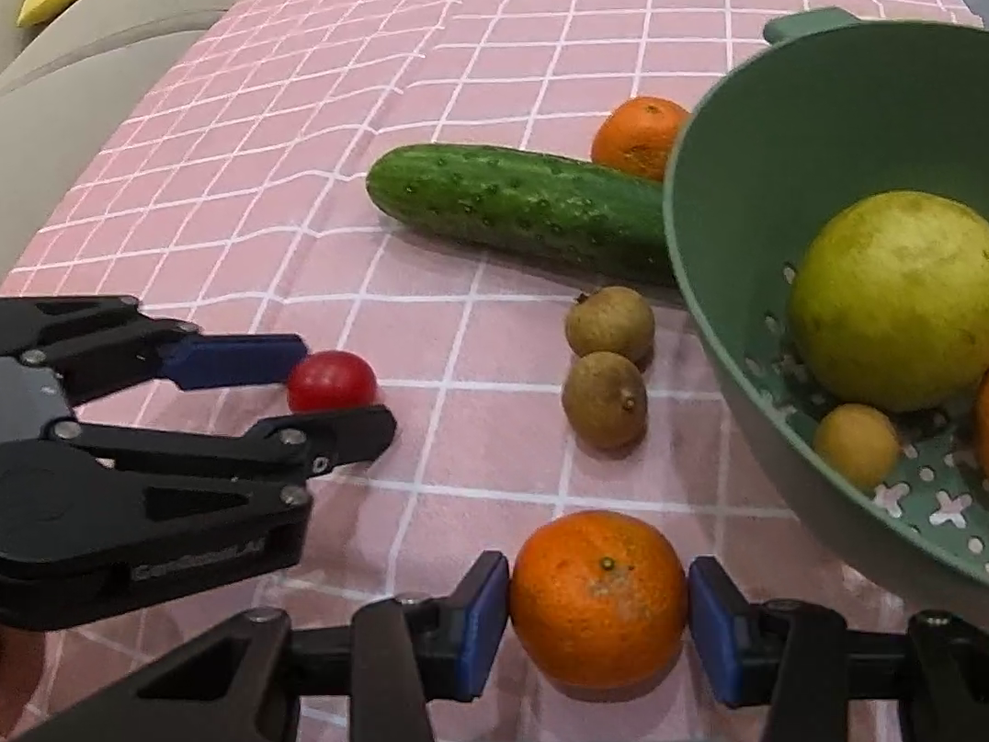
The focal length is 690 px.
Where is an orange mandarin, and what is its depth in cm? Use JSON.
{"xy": [599, 599], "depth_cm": 12.9}
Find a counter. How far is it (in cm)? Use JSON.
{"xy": [262, 94], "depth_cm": 38.1}
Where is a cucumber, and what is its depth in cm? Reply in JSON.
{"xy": [519, 209], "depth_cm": 23.0}
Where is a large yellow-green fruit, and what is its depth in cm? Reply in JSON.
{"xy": [905, 301], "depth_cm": 16.2}
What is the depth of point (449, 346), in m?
0.240
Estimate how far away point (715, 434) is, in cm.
20.8
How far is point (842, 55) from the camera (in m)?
0.189
